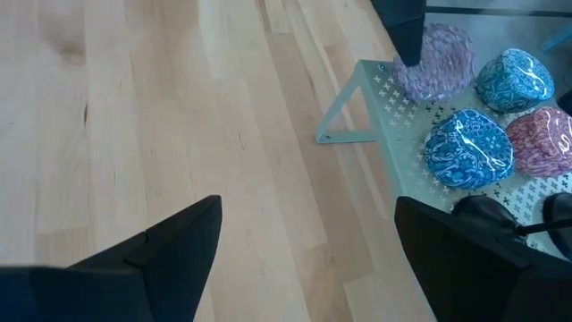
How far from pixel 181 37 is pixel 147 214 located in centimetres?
24.4

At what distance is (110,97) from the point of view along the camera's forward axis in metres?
0.332

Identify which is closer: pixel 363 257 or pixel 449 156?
pixel 449 156

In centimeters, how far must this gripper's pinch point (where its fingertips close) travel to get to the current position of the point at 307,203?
24.6

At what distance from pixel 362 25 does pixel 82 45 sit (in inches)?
17.01

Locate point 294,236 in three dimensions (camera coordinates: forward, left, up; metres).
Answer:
(0.331, -0.011, -0.088)

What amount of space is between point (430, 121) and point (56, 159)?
37.0 centimetres

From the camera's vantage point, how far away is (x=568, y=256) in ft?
0.828

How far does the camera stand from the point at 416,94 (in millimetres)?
260

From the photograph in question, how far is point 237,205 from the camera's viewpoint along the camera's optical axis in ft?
1.071

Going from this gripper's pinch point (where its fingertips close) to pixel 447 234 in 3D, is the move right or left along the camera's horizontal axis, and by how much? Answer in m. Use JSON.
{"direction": "right", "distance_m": 0.033}

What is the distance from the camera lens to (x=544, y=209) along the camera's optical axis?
26.8cm

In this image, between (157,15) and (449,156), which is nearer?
(449,156)

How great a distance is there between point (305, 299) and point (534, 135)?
0.882 ft

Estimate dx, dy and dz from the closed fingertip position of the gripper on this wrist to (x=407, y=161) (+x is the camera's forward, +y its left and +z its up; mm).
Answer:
(138, -94, 17)

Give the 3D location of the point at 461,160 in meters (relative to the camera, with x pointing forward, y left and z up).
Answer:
(0.216, -0.133, -0.001)

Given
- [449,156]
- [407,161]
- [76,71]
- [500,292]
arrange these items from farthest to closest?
[76,71] → [407,161] → [449,156] → [500,292]

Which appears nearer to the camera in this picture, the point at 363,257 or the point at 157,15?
the point at 363,257

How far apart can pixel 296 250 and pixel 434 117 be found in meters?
0.200

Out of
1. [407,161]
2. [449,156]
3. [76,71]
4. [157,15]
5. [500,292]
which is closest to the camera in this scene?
[500,292]

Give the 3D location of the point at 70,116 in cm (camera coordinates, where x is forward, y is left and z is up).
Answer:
(31.1, 23.2, 4.6)

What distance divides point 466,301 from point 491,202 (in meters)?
0.207

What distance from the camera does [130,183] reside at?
0.302m

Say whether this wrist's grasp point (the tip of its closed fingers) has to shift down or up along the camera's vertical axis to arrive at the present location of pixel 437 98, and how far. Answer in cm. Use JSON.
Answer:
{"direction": "up", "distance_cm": 7.1}

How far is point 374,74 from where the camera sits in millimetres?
277

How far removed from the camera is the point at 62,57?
33.4cm

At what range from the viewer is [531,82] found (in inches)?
11.08
